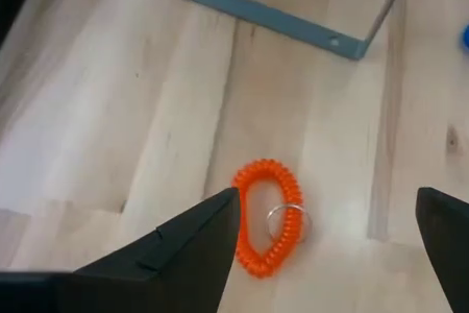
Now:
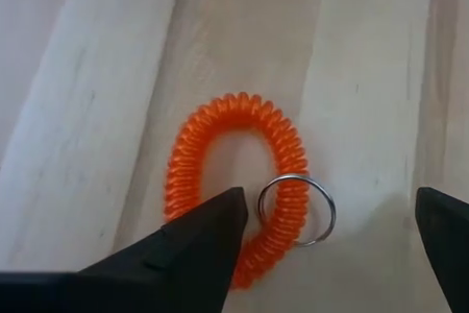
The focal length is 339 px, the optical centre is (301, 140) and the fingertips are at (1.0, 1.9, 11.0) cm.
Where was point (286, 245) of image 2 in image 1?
[288, 250]
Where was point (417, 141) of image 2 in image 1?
[372, 185]
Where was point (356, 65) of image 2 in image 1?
[334, 137]
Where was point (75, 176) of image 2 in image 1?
[166, 206]
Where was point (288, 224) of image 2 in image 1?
[289, 236]
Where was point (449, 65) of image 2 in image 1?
[395, 134]
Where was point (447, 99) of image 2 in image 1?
[393, 155]
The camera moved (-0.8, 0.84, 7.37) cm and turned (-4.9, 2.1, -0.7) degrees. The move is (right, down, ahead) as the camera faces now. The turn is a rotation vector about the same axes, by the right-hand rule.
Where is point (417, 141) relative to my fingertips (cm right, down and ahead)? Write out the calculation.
Match in image 1: (372, 185)
Lens distortion: small
With the camera's turn undone = (372, 185) rotated by (4.9, -2.1, 0.7) degrees = (358, 156)
Parallax in x = 358 - 417 = -59 px
Pixels from centre = 358 - 301 = 57 px
Depth = (focal length * move right - pixels from centre * move ahead) / parallax = (339 * (-0.8) - 57 * 7.37) / (-59) = (-271.2 - 420.09) / (-59) = -691.29 / (-59) = 11.7 cm
Right of the camera = (x - centre x) * depth / focal length = (417 - 301) * 11.7 / 339 = 4.0 cm
Down from the camera = (y - centre y) * depth / focal length = (141 - 140) * 11.7 / 339 = 0.0 cm
Offset = (right, down, depth) - fingertips = (4.0, 0.0, 11.7) - (1.0, 1.9, 11.0) = (3.0, -1.9, 0.7) cm
Would closing now pinch that exact spot? maybe
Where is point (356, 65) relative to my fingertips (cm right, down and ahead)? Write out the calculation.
Match in image 1: (334, 137)
Lens distortion: small
With the camera's turn undone = (334, 137) rotated by (4.9, -2.1, 0.7) degrees = (322, 108)
Parallax in y = 108 - 65 = 43 px
Pixels from centre = 108 - 140 = -32 px
Depth = (focal length * move down - pixels from centre * move ahead) / parallax = (339 * 0.84 - (-32) * 7.37) / 43 = (284.76 - (-235.84)) / 43 = 520.6 / 43 = 12.1 cm
Right of the camera = (x - centre x) * depth / focal length = (356 - 301) * 12.1 / 339 = 2.0 cm
Down from the camera = (y - centre y) * depth / focal length = (65 - 140) * 12.1 / 339 = -2.7 cm
Offset = (right, down, depth) - fingertips = (2.0, -2.7, 12.1) - (1.0, 1.9, 11.0) = (1.0, -4.6, 1.1) cm
Would closing now pinch that exact spot? no
